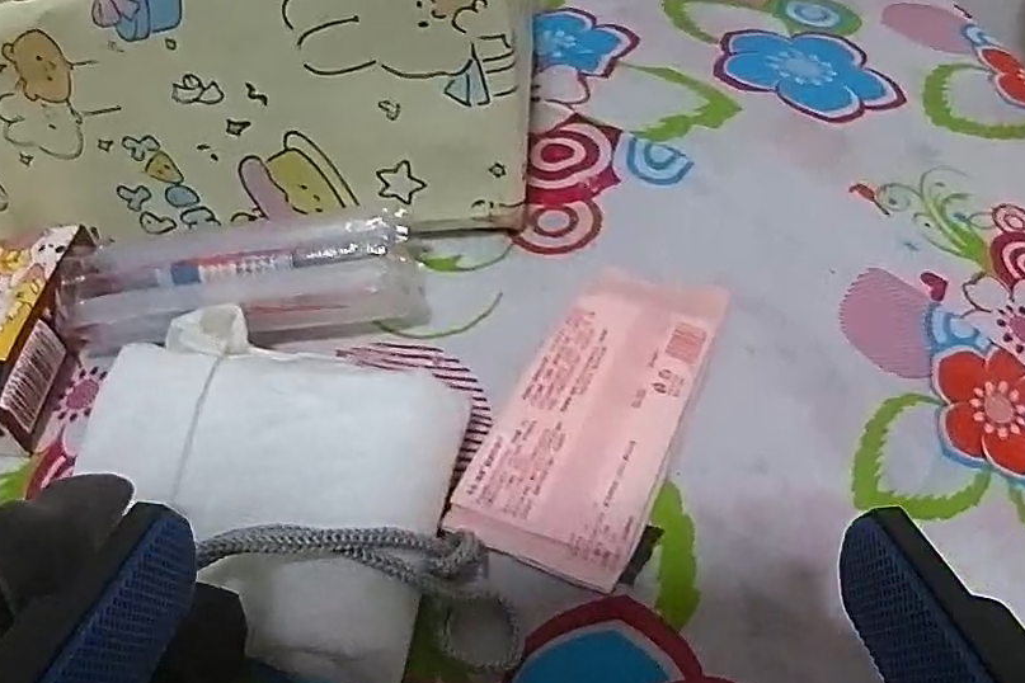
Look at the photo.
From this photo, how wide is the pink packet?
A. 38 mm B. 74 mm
A. 38 mm

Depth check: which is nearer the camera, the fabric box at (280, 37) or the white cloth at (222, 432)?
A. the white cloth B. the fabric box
A. the white cloth

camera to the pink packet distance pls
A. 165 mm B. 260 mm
A. 165 mm

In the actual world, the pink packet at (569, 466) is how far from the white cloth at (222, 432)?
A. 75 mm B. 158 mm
A. 75 mm

